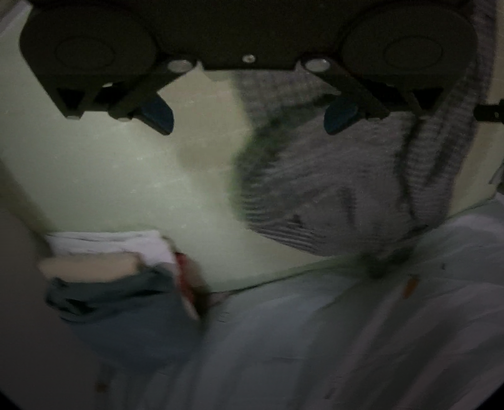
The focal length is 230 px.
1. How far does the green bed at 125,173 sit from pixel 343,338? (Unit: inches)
19.4
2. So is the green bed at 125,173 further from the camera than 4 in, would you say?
yes
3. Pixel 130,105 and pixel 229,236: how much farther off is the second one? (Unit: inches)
12.5
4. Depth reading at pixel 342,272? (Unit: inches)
21.2
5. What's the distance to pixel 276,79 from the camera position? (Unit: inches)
7.7
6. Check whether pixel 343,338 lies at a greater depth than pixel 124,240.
yes
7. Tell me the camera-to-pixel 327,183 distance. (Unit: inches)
11.6
